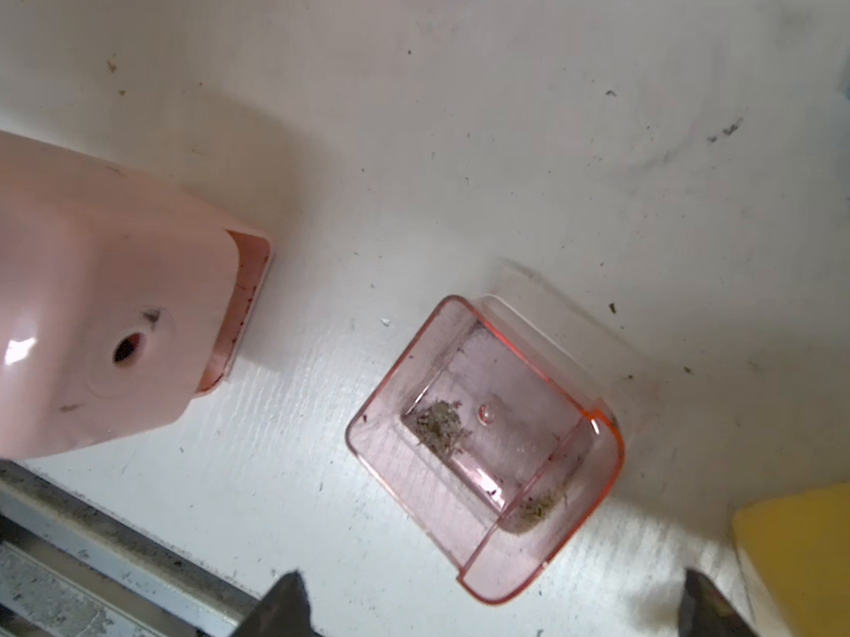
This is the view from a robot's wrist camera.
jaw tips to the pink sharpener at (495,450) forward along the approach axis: 6.5 centimeters
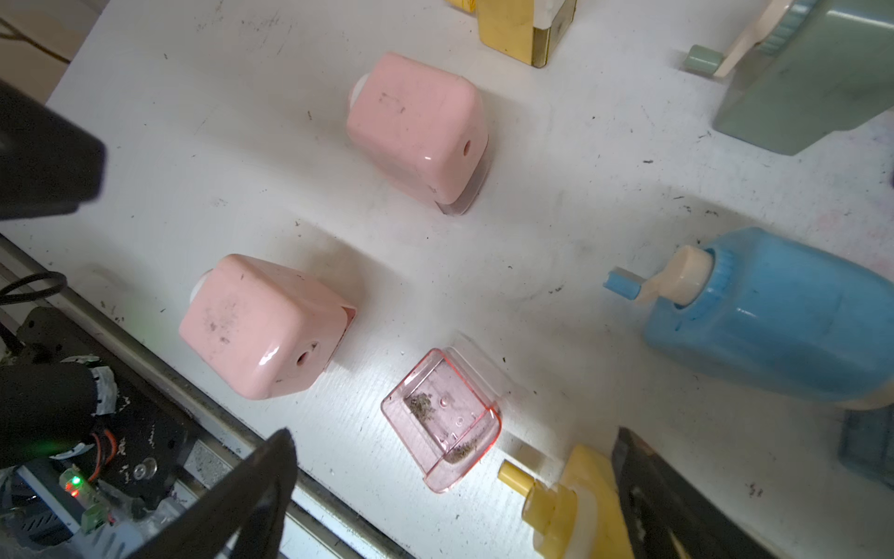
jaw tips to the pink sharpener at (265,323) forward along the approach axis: 7.1 centimeters
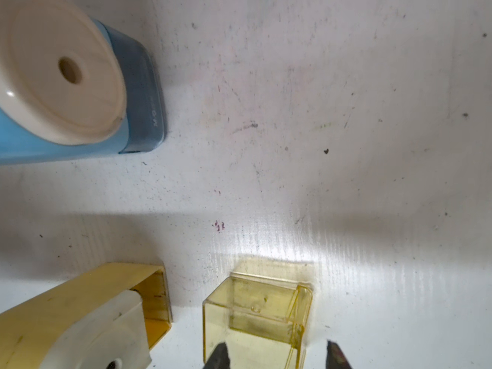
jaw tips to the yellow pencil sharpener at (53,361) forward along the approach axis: 0.6 centimeters
